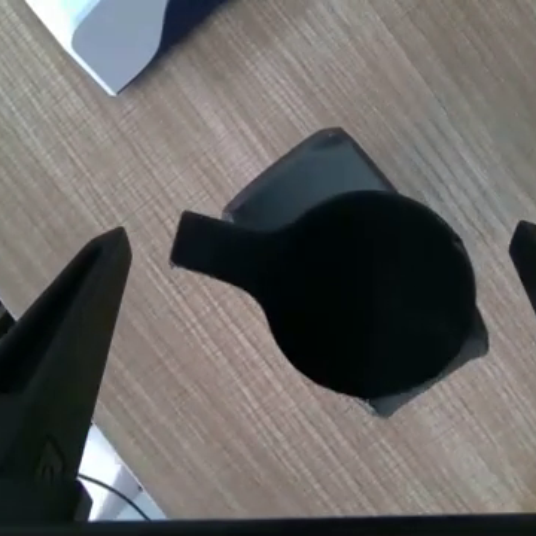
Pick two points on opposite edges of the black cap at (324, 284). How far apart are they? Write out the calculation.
Real size ≈ 2.8 cm
Endpoints: (314, 207), (339, 390)
Apparent size = √((339 - 314)² + (390 - 207)²) = 185 px
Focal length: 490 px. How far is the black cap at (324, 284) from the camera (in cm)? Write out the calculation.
Distance = focal length × real size / apparent size = 490 × 2.8 / 185 = 7.4 cm
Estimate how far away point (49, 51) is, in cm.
21.5
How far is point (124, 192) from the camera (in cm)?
21.5
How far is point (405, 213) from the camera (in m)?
0.07
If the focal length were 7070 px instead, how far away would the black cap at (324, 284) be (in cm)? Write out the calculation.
Distance = focal length × real size / apparent size = 7070 × 2.8 / 185 = 107.0 cm
